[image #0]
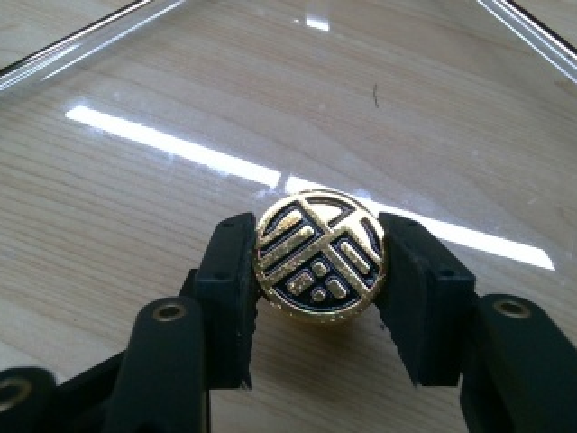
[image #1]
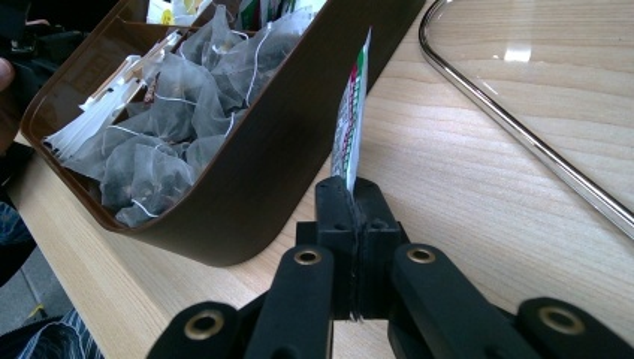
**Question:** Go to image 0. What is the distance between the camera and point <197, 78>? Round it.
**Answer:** Around 15 cm.

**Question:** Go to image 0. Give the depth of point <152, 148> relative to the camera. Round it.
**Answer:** Maybe 14 cm.

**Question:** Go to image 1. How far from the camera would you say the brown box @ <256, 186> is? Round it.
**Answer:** Maybe 15 cm.

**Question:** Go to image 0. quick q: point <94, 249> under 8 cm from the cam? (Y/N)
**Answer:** N.

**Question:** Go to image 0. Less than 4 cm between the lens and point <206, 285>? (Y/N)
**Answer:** N.

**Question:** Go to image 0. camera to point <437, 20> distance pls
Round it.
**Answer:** 17 cm from the camera.

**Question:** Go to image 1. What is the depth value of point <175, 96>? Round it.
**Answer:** 18 cm from the camera.

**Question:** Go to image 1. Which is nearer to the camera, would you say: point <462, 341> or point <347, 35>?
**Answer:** Point <462, 341>, by the look of it.

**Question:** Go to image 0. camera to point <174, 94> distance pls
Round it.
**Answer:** Roughly 15 cm from the viewpoint.

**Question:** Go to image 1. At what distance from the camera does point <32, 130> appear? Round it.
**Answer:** About 25 cm from the camera.

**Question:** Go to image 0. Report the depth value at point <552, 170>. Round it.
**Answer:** Its depth is about 15 cm.

